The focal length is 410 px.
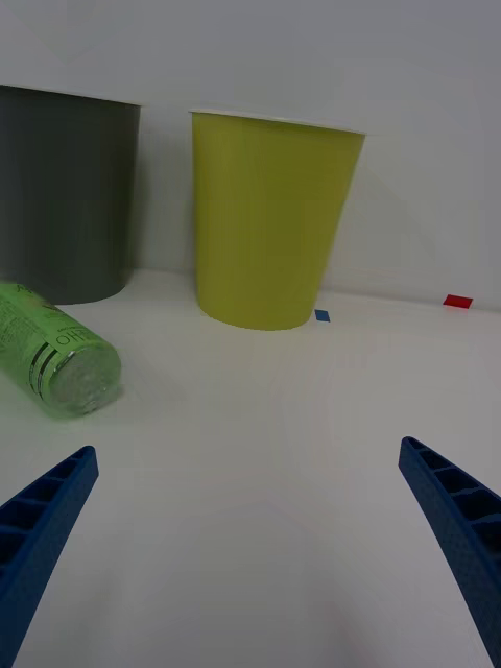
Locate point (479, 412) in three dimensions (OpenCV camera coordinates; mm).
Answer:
(224, 76, 395)

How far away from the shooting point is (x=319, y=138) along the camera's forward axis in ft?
1.267

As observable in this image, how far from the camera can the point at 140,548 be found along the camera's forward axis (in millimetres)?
229

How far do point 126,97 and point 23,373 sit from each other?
0.412 m

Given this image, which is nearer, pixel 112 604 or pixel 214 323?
pixel 112 604

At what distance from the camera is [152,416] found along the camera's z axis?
33.1 cm

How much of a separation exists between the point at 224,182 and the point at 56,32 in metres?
0.316

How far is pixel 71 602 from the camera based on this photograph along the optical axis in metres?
0.199

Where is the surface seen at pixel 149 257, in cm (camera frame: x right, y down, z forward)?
(-15.6, -12.2, 64.5)

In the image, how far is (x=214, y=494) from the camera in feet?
0.884

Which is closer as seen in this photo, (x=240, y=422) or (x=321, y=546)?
(x=321, y=546)

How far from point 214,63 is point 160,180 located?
6.52 inches

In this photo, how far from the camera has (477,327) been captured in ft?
1.980

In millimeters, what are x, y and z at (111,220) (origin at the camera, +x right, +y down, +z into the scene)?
(-166, -137, 490)

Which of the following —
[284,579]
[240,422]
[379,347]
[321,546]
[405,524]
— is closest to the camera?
[284,579]

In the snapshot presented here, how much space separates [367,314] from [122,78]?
45.7cm

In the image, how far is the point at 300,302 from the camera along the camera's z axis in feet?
1.645

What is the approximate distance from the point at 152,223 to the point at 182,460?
0.428m

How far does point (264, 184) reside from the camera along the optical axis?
16.09 inches

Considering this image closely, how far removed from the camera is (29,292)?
1.215 ft

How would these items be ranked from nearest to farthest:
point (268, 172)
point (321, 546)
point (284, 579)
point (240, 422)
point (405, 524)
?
point (284, 579), point (321, 546), point (405, 524), point (240, 422), point (268, 172)

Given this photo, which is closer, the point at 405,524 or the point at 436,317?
the point at 405,524

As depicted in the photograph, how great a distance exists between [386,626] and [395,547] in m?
0.050
